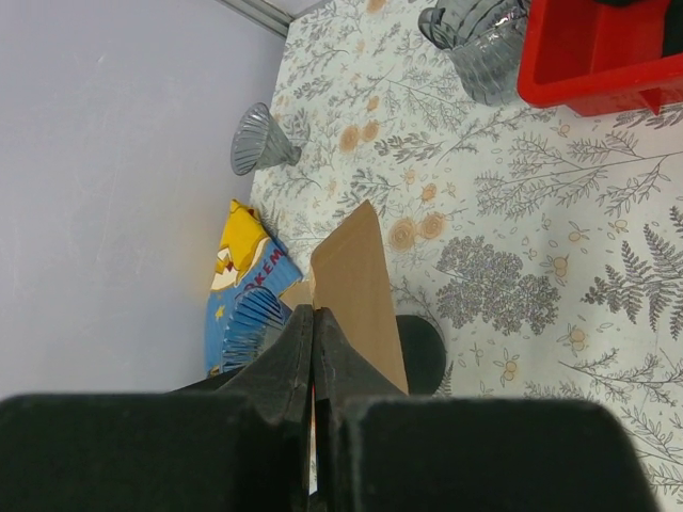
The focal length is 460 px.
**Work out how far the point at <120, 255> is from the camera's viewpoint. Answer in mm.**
Approximately 727 mm

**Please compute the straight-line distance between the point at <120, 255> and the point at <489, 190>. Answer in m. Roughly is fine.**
Approximately 0.57 m

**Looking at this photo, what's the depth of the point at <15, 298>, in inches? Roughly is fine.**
Approximately 25 in

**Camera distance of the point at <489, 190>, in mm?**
Approximately 451 mm

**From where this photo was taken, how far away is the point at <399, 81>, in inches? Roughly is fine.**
Approximately 23 in

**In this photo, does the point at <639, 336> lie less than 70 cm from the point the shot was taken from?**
Yep

